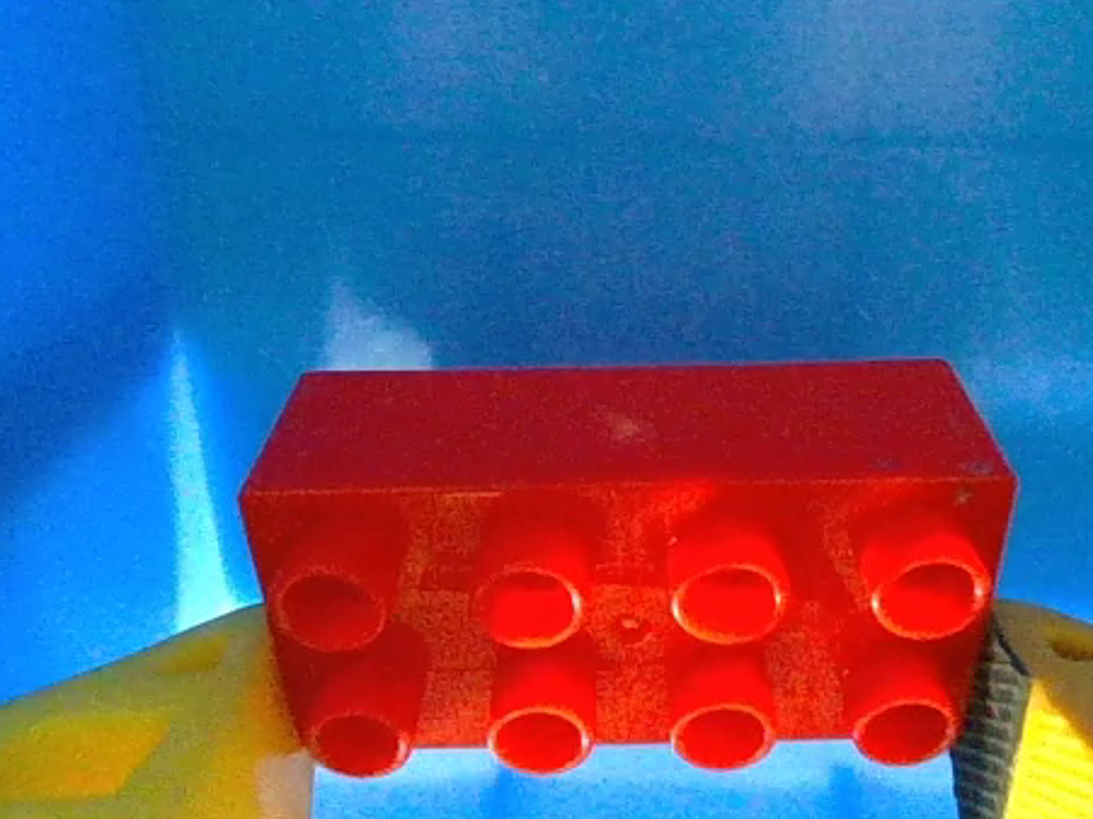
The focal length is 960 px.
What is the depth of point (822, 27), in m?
0.101
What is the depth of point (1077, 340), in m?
0.113
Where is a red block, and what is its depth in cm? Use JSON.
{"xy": [546, 563], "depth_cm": 7.7}
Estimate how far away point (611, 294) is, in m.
0.114
